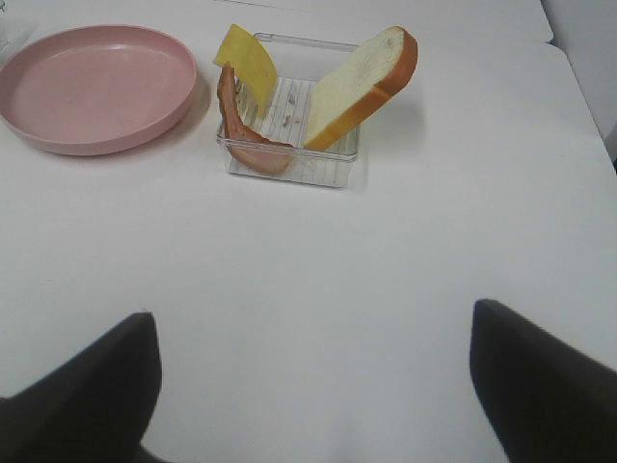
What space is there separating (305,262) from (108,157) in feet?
0.751

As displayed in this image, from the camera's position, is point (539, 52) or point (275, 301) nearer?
point (275, 301)

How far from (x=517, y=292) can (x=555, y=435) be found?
13.87 inches

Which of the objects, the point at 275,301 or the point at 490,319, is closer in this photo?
the point at 490,319

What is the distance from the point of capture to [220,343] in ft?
1.201

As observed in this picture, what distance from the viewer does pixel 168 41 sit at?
0.567 m

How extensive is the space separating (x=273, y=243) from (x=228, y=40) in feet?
0.759

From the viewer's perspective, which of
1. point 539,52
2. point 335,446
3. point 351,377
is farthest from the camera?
point 539,52

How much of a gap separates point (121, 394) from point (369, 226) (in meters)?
0.363

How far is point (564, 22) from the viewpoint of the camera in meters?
0.666

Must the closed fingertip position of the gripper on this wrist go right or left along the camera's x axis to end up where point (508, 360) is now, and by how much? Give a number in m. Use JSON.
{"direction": "right", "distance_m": 0.041}

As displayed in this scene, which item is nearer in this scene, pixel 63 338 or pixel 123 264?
pixel 63 338

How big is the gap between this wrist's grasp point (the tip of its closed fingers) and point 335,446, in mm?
241

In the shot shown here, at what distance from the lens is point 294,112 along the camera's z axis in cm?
54.3

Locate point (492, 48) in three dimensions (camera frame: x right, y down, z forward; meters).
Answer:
(0.245, -0.222, 0.651)

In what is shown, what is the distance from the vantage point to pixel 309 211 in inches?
17.86

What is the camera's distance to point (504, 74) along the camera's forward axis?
2.016 ft

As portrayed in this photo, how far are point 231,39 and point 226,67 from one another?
64 mm

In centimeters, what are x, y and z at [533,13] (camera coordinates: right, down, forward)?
(33.0, -29.5, 71.6)

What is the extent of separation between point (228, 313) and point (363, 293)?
112 millimetres

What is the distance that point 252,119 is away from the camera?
1.731 feet

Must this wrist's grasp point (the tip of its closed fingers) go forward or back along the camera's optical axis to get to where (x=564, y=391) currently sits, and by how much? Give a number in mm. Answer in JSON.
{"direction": "back", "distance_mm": 38}

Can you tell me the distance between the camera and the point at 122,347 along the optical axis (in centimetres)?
9.9

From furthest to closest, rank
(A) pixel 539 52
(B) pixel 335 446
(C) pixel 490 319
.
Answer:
(A) pixel 539 52, (B) pixel 335 446, (C) pixel 490 319

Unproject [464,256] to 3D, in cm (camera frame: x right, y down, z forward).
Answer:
(13.9, 3.7, 43.2)

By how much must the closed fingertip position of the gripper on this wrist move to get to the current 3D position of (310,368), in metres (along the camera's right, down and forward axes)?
(0.001, 0.083, 0.237)

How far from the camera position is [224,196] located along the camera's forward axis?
18.09 inches
